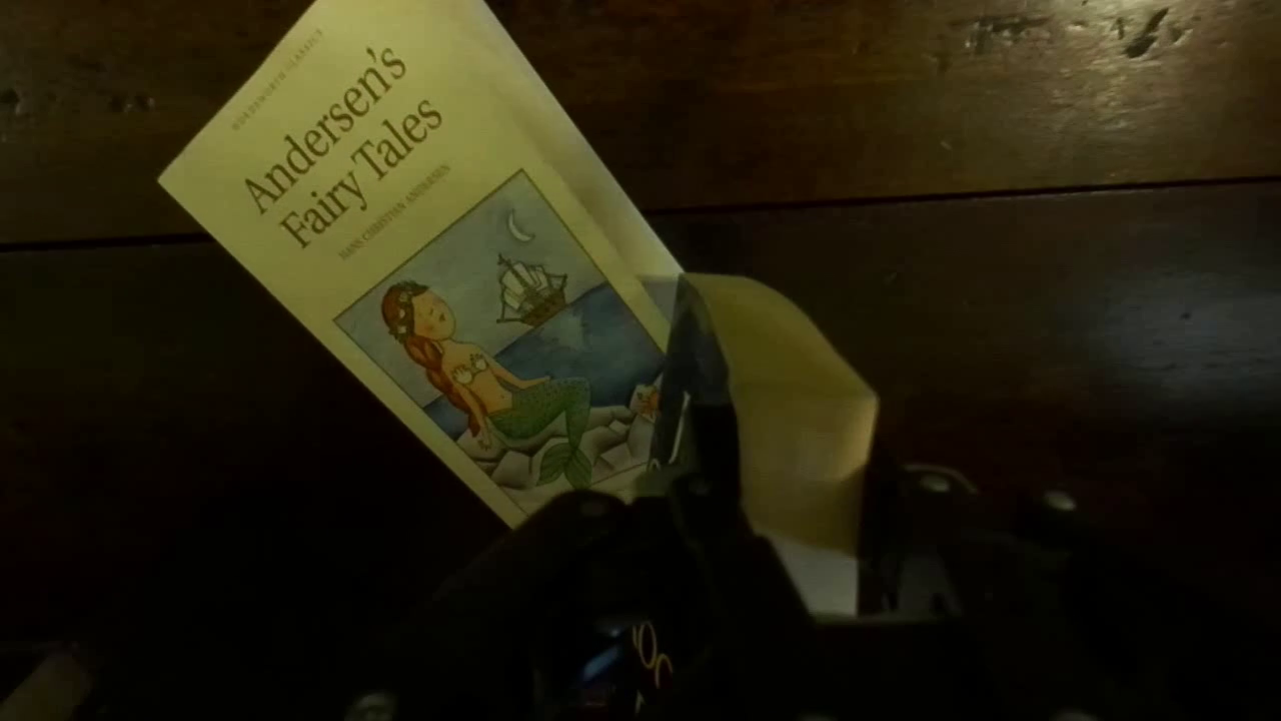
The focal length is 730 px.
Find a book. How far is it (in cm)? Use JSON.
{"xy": [393, 178], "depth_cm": 25.3}
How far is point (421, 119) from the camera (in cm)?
24.3
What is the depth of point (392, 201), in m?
0.257
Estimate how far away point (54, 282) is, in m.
0.311
